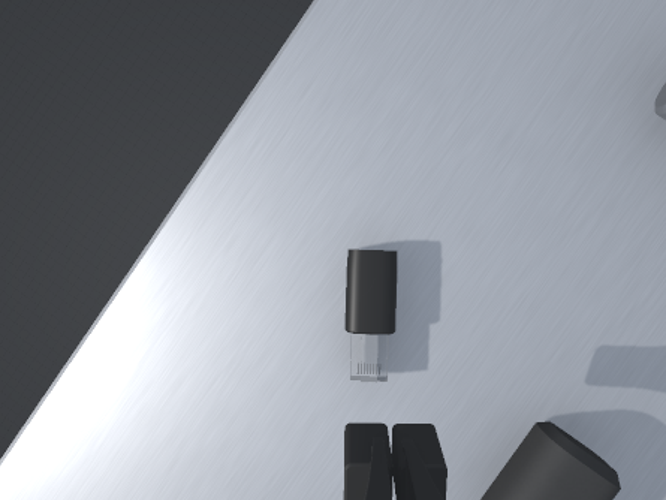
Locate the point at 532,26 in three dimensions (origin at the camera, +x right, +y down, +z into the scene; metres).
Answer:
(0.064, -0.072, 0.167)

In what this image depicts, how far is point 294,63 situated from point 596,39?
0.321ft

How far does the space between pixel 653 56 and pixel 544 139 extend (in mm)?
43

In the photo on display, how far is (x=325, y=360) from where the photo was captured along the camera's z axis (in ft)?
0.567

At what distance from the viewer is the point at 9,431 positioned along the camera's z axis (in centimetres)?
111.7

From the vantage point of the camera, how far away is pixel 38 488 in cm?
18.1

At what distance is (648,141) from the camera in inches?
6.48

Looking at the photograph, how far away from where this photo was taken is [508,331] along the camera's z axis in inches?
6.62

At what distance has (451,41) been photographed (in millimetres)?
169

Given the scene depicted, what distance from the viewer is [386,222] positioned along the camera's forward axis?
0.171 m

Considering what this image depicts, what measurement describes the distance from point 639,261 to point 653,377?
3.8 cm

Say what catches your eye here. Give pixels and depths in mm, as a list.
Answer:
- plug (370, 312): 159 mm

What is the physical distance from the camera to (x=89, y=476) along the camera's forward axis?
0.588 feet

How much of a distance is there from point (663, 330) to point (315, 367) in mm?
113

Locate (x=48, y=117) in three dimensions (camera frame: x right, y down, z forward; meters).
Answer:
(-0.591, -0.276, 1.106)
